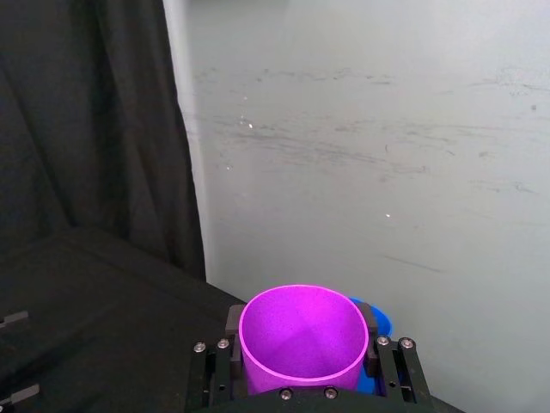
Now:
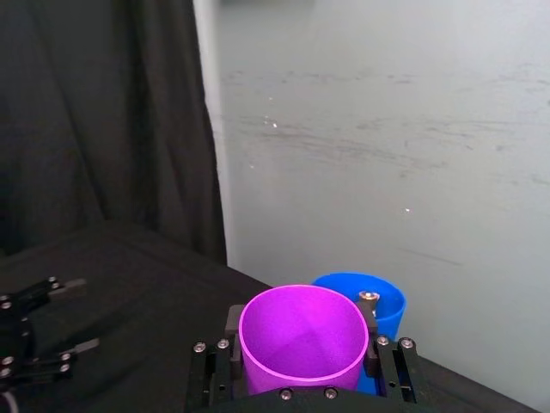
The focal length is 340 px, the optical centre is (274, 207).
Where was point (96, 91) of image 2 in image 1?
[55, 90]
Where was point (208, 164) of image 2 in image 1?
[182, 167]
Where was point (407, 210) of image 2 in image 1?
[388, 216]
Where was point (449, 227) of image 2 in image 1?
[430, 234]
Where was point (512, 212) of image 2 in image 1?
[494, 220]
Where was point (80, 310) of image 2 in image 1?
[35, 334]
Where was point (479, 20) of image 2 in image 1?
[462, 19]
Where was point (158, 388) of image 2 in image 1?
out of view
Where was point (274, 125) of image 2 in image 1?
[250, 125]
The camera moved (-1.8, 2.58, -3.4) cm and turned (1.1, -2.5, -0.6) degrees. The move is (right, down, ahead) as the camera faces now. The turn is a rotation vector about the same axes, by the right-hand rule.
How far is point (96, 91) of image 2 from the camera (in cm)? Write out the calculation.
In image 1: (55, 90)
Lens distortion: small
Corrected for the turn = (55, 90) rotated by (-1.1, 2.5, 0.6) degrees = (78, 98)
Disparity in x = 78 - 96 = -18 px
Pixels from centre = 78 - 274 = -196 px
Depth = (focal length × move right - pixels from centre × move ahead) / disparity = (340 × (-1.8) - (-196) × (-3.4)) / (-18) = (-612 - 666.4) / (-18) = -1278.4 / (-18) = 71.0 cm
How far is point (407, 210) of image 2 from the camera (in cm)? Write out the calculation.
In image 1: (388, 216)
Lens distortion: small
Corrected for the turn = (388, 216) rotated by (-1.1, 2.5, 0.6) degrees = (405, 224)
Disparity in y = 224 - 210 = 14 px
Pixels from centre = 224 - 207 = 17 px
Depth = (focal length × move down - pixels from centre × move ahead) / disparity = (340 × 2.58 - 17 × (-3.4)) / 14 = (877.2 - (-57.8)) / 14 = 935 / 14 = 66.8 cm
